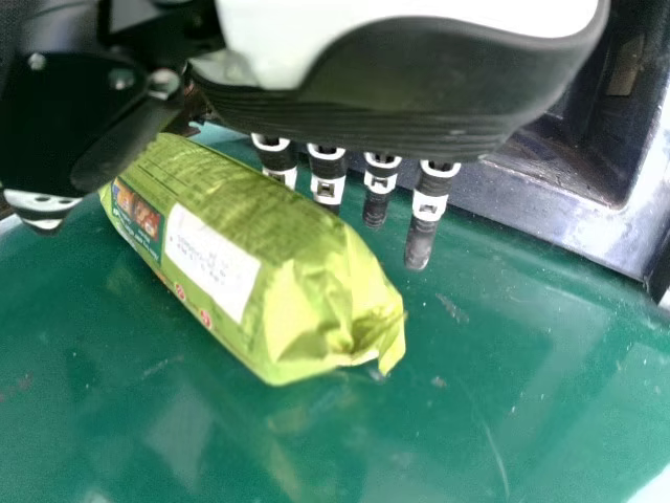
estimated depth of pixel (647, 339):
163 mm
camera-to-pixel (154, 388) distance:
104 mm
pixel (280, 388)/pixel (519, 246) farther from lens:
Pixel (519, 246)
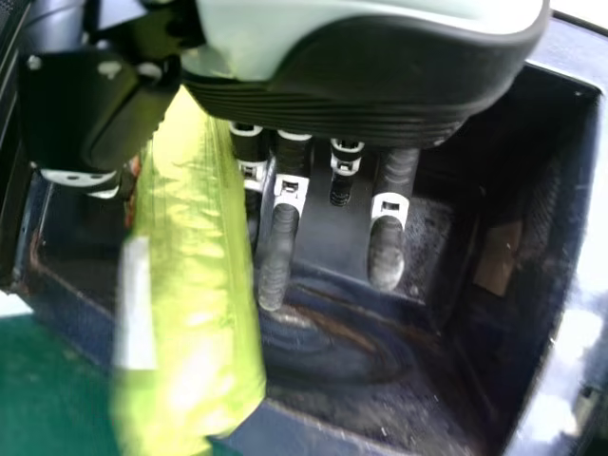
estimated depth of pixel (7, 188):
167 mm
camera-to-pixel (580, 80) distance:
127 mm
pixel (515, 99)/pixel (598, 15) farther from lens:
Pixel (515, 99)
